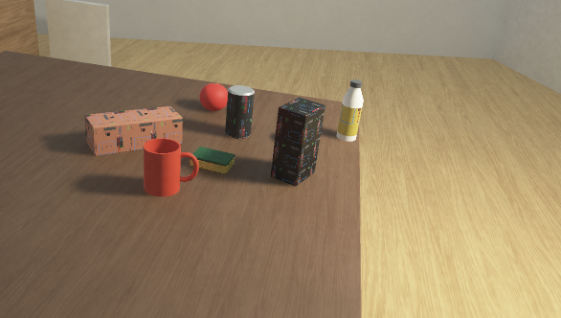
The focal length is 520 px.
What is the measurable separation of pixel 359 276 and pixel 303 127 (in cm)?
33.6

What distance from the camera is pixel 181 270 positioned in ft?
2.73

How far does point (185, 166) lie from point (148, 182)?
0.14 meters

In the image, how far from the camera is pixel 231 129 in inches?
51.16

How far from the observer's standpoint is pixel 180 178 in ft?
3.43

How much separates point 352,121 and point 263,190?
1.243 feet

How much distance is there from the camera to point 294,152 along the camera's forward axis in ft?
3.59

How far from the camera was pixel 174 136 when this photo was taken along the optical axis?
1.23 m

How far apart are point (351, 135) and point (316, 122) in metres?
0.29

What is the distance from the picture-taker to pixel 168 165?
1.00 metres

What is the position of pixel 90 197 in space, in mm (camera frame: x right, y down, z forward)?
(-365, 75, 994)

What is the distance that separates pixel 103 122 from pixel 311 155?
0.47 meters

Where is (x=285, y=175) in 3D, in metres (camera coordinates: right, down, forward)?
(0.012, 0.037, 1.126)

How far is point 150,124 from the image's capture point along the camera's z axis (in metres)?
1.18

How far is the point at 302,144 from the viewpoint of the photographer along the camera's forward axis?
108.0 centimetres

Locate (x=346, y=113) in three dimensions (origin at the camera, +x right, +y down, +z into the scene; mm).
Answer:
(172, -119, 1346)

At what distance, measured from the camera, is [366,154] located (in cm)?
290.5
